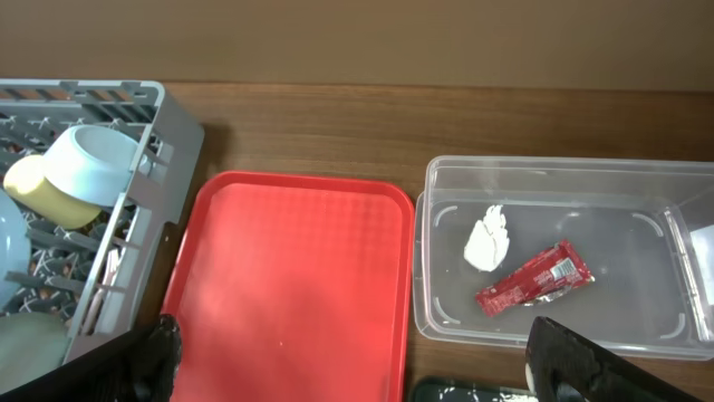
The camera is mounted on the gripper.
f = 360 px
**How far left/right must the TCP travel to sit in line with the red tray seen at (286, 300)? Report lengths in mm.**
About 85 millimeters to the left, I think.

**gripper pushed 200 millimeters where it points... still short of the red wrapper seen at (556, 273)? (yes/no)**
Yes

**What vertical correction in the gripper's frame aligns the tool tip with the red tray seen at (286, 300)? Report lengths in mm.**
The up/down offset of the red tray seen at (286, 300) from the tool axis, in the tool frame, is 228 millimeters down.

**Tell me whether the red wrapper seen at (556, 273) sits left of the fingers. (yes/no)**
No

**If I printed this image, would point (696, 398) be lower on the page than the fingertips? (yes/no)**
Yes.

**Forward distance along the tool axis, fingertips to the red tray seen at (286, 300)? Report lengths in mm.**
283 millimeters ahead.

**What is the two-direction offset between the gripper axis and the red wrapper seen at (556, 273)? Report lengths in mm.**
Move the gripper 231 millimeters to the right and 178 millimeters down.

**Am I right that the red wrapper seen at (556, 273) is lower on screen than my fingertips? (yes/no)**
No.

